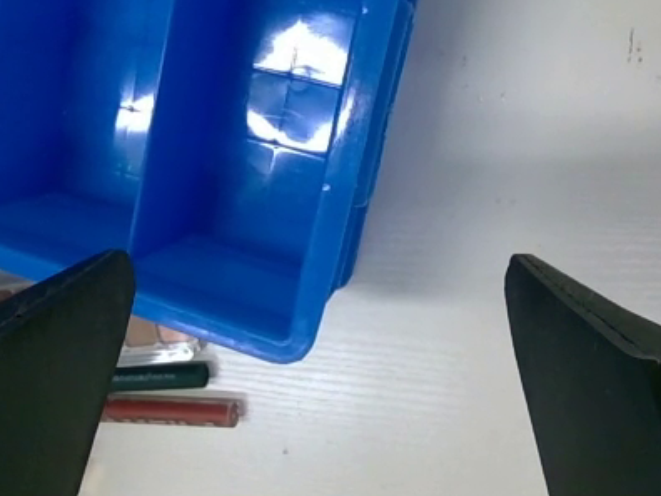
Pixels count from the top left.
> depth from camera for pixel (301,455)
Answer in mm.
351
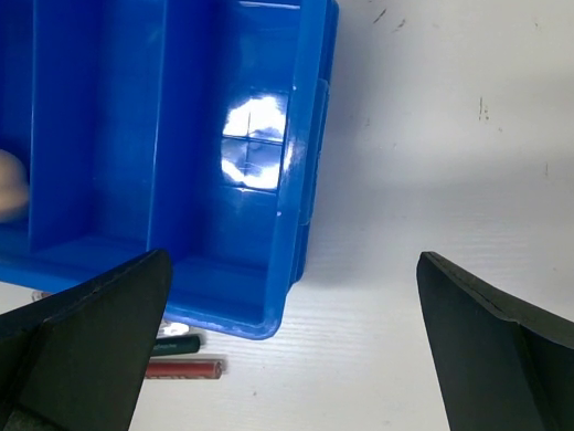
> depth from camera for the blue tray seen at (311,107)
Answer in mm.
203
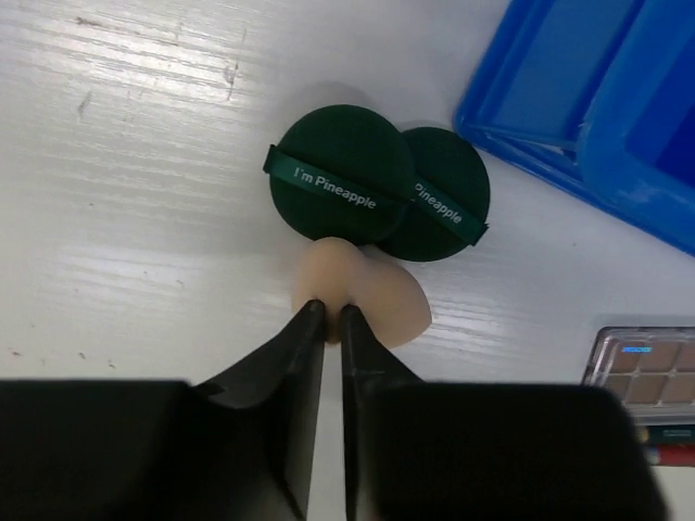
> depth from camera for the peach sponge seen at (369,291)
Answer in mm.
155
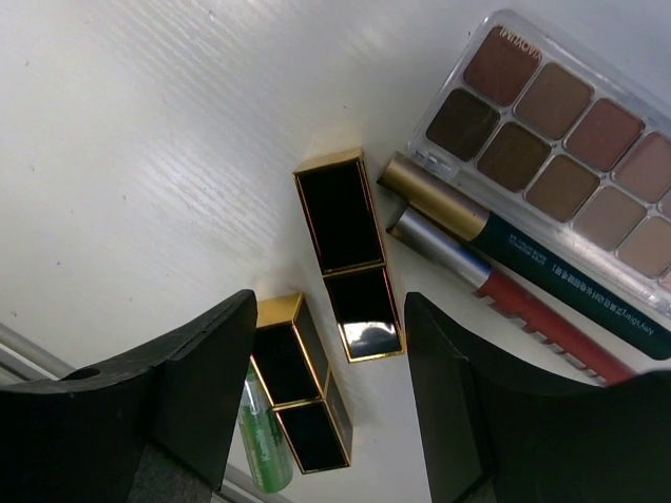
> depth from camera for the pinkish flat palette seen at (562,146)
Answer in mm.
136
